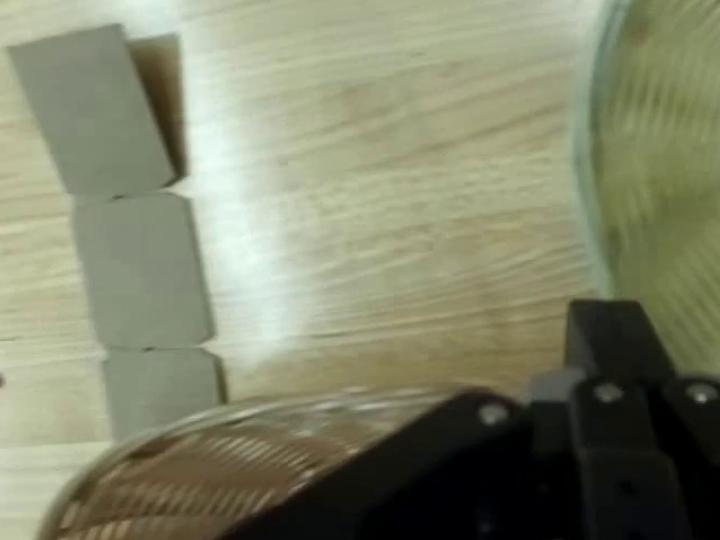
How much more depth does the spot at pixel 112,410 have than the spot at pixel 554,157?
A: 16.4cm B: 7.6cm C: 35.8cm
B

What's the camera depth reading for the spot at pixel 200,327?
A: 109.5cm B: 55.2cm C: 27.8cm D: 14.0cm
C

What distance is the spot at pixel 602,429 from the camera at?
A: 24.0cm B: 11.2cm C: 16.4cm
B

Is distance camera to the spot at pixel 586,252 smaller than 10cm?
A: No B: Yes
A

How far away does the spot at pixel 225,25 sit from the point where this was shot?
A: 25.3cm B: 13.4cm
A

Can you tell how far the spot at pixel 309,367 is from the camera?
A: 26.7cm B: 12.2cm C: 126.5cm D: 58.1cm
A

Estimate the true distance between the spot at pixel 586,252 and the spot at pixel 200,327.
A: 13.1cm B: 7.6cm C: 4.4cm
A

